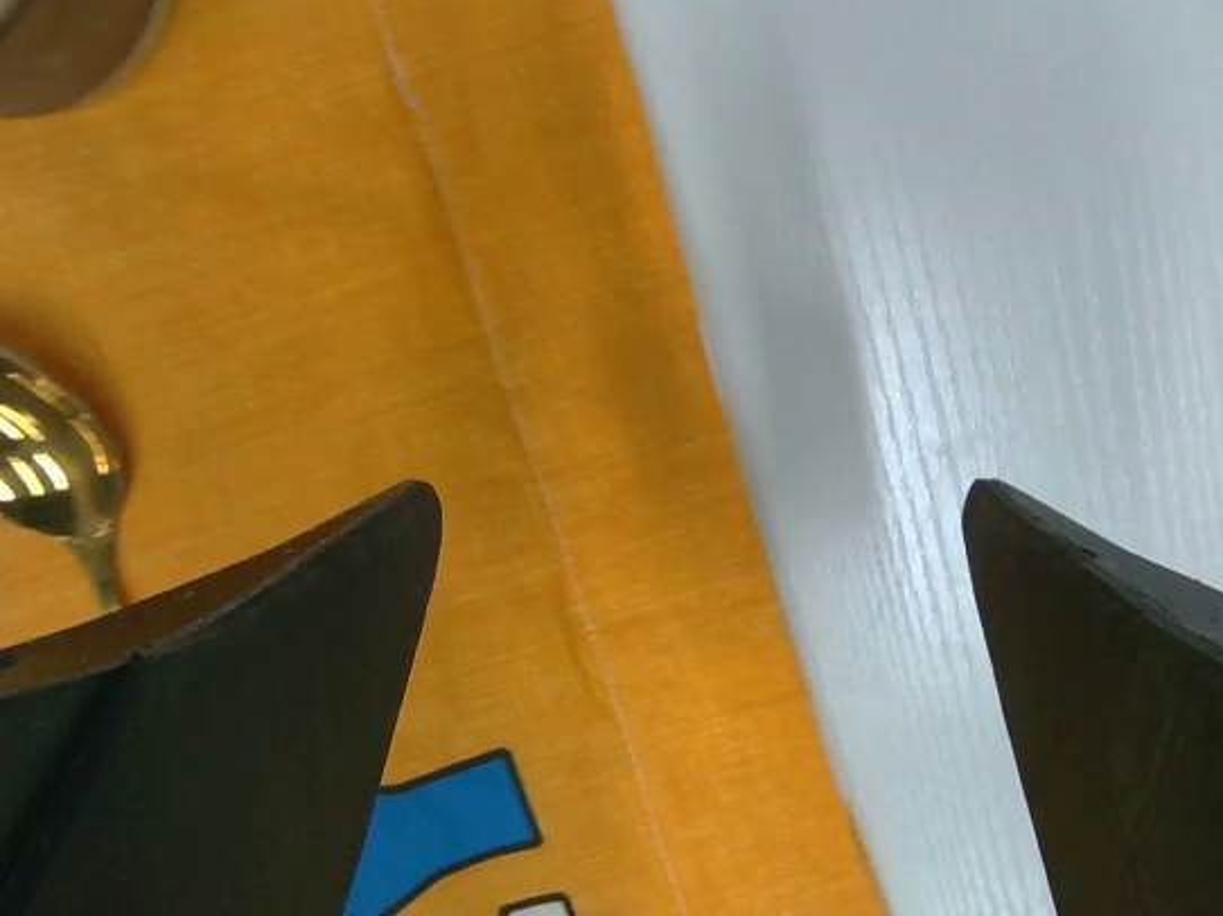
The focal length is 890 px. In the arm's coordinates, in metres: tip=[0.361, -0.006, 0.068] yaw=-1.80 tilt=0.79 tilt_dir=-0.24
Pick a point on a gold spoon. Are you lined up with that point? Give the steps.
Gold spoon: at (62, 470)
Where the gripper would land if lowered vertically: (699, 455)
Gap right in the image ≈ -0.132 m
Gap up in the image ≈ -0.002 m
Image right, in the arm's axes = (cos(yaw), sin(yaw)) = (cos(-1.80), sin(-1.80)) = (-0.227, -0.974)
Image up, in the arm's axes = (-sin(yaw), cos(yaw)) = (0.974, -0.227)
Move = gap right × image right + gap up × image up = -0.132 × (-0.227, -0.974) + (-0.002) × (0.974, -0.227) = (0.028, 0.129) m
Target = tip + move = (0.361, -0.006) + (0.028, 0.129) = (0.389, 0.123) m
Length of the move = √(0.028² + 0.129²) = 0.132 m
Lined up (within 0.02 m)? 0.132 ≥ 0.02, so no
